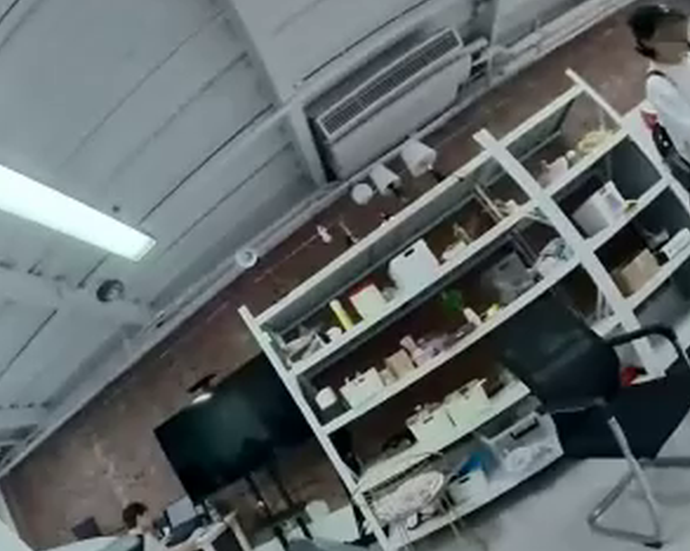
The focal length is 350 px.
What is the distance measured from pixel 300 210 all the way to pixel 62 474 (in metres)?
3.917

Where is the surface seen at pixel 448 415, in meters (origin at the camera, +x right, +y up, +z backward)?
(0.661, -0.810, -2.138)

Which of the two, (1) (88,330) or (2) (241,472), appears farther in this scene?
(1) (88,330)

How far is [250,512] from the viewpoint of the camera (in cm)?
242.1

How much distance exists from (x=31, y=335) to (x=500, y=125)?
4312 mm

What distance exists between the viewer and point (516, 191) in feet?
9.416

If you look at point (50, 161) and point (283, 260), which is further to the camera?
point (283, 260)

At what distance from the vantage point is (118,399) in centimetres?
291.8

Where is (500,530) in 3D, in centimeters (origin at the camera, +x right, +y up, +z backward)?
(97.2, -132.5, -173.1)

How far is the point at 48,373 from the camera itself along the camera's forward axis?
8.624 ft

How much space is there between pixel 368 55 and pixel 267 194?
1.321 meters

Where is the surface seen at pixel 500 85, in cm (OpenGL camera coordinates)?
(143.9, 169.2, -327.4)

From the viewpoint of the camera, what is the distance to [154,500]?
2.592 meters

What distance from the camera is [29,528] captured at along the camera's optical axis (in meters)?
2.582

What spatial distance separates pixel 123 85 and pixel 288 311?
5.536 ft

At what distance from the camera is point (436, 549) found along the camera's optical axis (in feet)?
6.058

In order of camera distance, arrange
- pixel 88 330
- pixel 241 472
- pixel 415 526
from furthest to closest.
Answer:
pixel 88 330, pixel 241 472, pixel 415 526

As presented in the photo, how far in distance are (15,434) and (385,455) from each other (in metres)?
4.350

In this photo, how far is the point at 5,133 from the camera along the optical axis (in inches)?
46.07

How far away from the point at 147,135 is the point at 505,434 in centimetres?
260.5

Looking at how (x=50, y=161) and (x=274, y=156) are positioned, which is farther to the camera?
(x=274, y=156)

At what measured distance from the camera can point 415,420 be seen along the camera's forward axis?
220.1 cm

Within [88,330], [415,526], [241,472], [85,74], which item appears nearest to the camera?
[85,74]
